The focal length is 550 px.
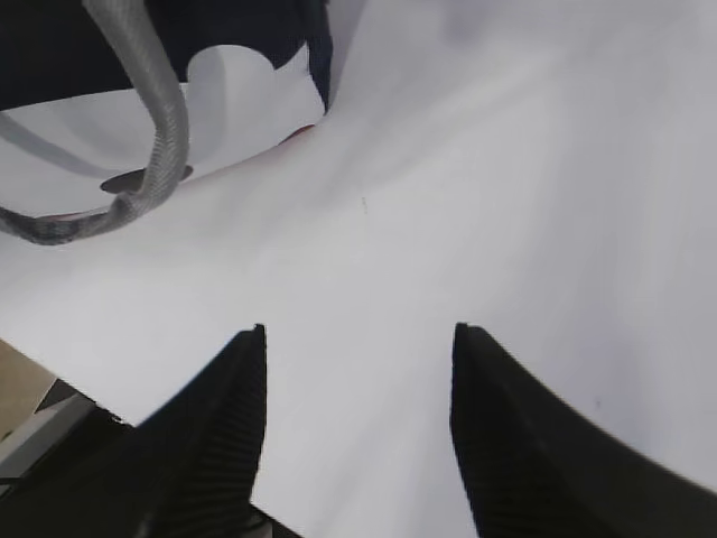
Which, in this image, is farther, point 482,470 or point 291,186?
point 291,186

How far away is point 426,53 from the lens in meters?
0.389

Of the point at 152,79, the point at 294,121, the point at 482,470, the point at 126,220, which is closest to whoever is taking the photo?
the point at 482,470

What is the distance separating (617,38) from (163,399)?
400mm

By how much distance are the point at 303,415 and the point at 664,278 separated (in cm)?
26.0

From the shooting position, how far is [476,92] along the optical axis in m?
0.386

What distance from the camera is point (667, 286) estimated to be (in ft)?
1.216

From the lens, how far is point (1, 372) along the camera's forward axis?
133.6cm

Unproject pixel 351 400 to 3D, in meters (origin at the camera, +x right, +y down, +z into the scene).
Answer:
(-0.007, 0.103, 0.374)

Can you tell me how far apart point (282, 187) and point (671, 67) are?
280mm

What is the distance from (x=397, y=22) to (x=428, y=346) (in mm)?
228

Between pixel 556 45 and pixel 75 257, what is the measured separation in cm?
36.7

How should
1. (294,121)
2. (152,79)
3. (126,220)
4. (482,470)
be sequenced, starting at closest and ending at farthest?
(482,470) < (152,79) < (126,220) < (294,121)

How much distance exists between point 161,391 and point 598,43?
385mm

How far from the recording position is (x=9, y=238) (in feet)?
1.280

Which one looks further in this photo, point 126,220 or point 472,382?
point 126,220

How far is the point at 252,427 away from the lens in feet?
0.350

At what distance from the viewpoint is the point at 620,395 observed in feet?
1.202

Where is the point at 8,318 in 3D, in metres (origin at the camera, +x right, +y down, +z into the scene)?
(-0.246, 0.049, 0.386)

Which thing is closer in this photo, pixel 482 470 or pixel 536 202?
pixel 482 470

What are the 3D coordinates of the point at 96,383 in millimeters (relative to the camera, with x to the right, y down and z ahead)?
(-182, 93, 381)

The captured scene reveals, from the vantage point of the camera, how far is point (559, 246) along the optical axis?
14.80 inches

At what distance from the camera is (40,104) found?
25.4 centimetres
